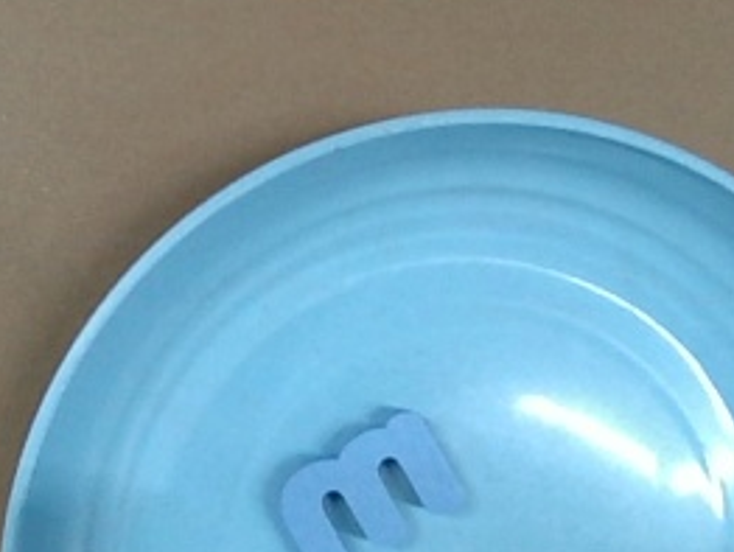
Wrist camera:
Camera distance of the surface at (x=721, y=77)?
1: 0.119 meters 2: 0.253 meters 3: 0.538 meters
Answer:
2
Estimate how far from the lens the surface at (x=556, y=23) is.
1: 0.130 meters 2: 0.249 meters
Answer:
2
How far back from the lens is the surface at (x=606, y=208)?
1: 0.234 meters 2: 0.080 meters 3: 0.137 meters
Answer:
1
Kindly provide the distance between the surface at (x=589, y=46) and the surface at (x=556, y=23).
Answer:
0.009 meters
